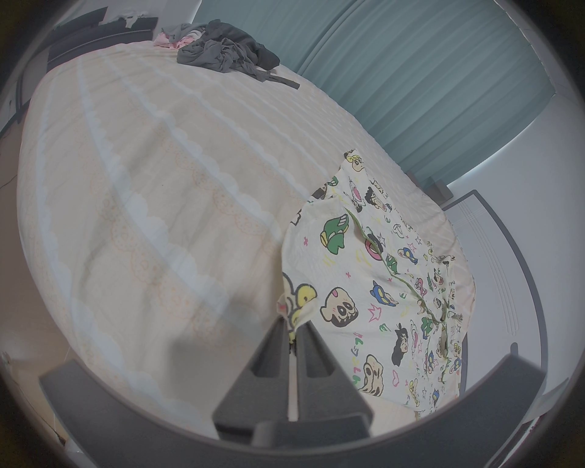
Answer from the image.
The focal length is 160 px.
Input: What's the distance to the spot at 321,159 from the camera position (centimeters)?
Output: The depth is 26.2 cm.
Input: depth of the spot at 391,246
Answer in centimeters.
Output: 26.2 cm.
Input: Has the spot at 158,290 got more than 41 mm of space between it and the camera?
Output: yes
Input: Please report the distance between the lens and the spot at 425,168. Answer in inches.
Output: It's about 47.1 in away.
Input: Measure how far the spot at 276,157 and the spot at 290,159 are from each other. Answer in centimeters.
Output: approx 2.5 cm
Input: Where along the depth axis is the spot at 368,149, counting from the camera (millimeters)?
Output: About 604 mm.
